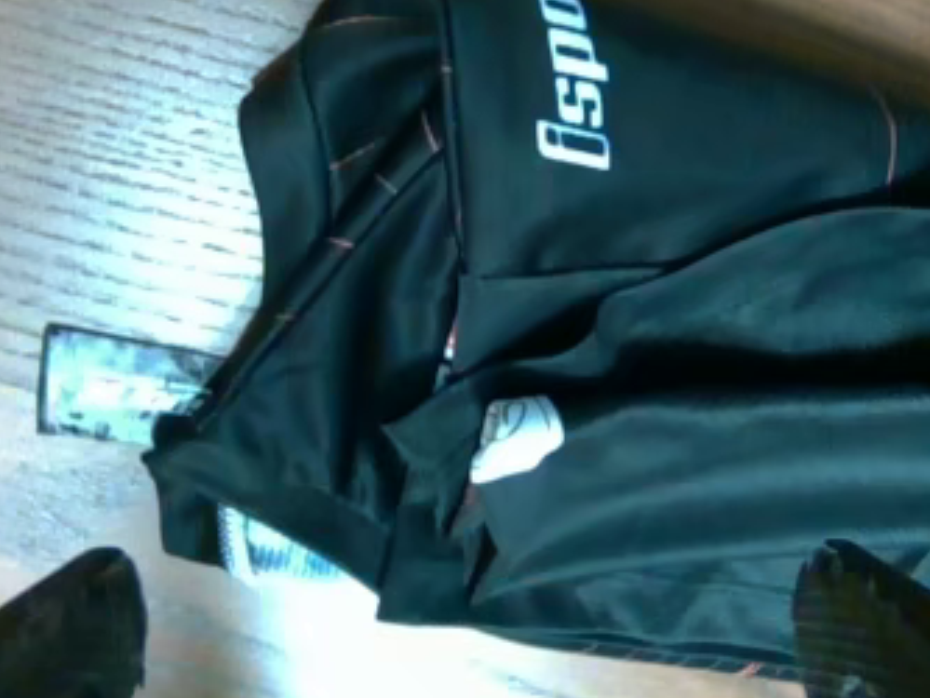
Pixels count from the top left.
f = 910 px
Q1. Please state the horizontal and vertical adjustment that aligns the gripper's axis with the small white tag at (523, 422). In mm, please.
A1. 12 mm to the right / 47 mm down

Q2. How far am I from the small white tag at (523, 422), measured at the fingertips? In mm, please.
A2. about 109 mm

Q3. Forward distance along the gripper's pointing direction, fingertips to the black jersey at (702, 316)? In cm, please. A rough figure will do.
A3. about 11 cm

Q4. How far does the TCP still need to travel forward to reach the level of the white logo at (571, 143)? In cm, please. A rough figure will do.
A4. about 10 cm

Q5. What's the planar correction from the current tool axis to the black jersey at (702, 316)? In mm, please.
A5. 53 mm to the right / 28 mm down

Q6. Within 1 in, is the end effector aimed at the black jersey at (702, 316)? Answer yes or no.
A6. no

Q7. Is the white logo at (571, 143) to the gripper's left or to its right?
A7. right

